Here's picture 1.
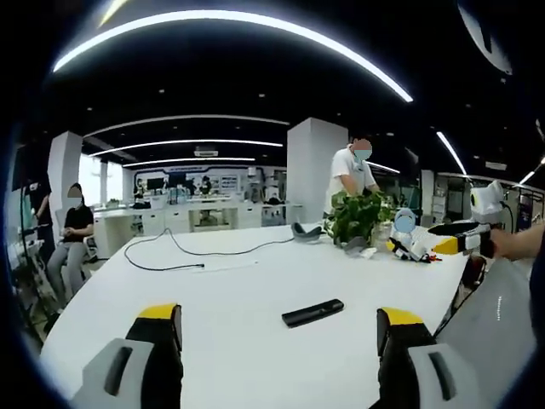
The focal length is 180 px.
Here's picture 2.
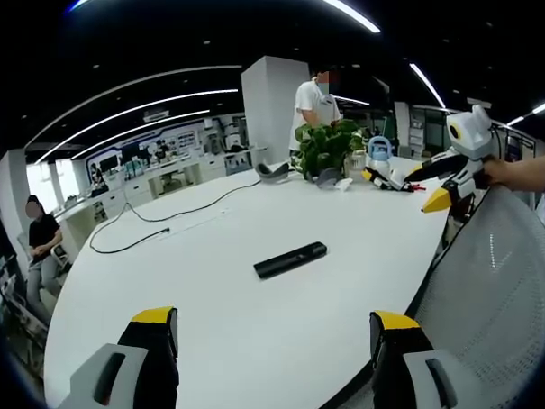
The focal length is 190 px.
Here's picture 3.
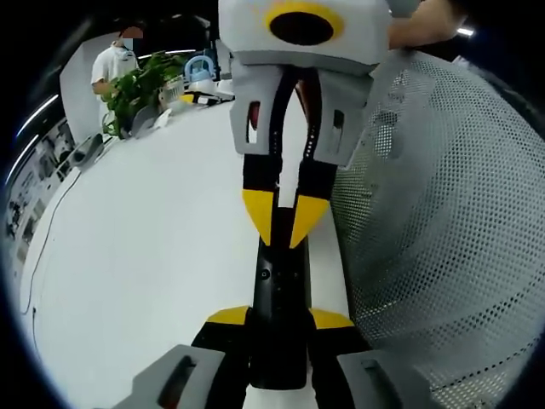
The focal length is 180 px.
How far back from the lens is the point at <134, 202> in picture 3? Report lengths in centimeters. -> 19.8 centimetres.
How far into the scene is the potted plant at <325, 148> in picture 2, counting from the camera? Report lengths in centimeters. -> 77.3 centimetres.
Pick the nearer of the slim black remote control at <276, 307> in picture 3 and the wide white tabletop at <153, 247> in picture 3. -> The slim black remote control.
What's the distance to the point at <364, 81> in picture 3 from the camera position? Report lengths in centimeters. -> 7.0 centimetres.
